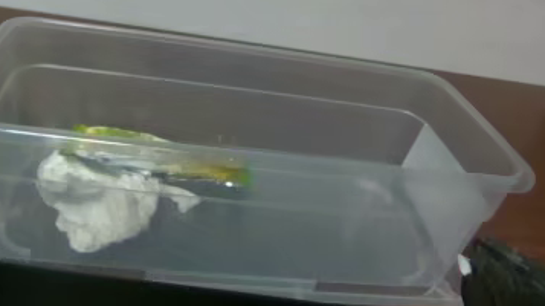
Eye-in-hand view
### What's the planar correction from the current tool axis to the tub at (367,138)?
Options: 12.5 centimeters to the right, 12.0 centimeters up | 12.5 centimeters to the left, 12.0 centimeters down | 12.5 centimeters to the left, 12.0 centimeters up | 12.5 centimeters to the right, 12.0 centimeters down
12.5 centimeters to the right, 12.0 centimeters down

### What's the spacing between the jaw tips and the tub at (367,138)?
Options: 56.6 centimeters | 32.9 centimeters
32.9 centimeters

